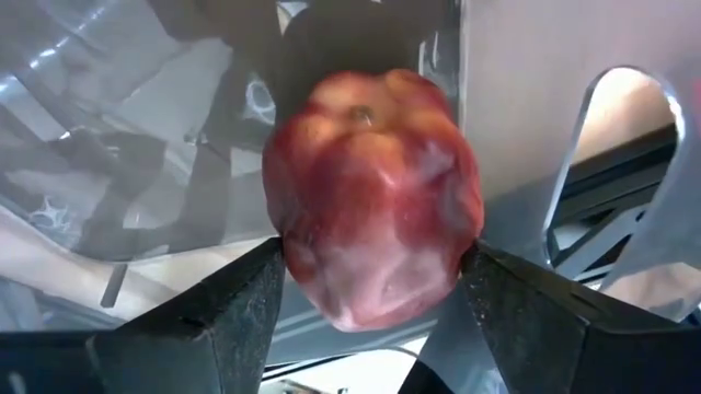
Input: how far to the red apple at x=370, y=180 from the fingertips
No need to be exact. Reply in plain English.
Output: Measured from the fingertips, the red apple at x=370, y=180 is 3 cm away.
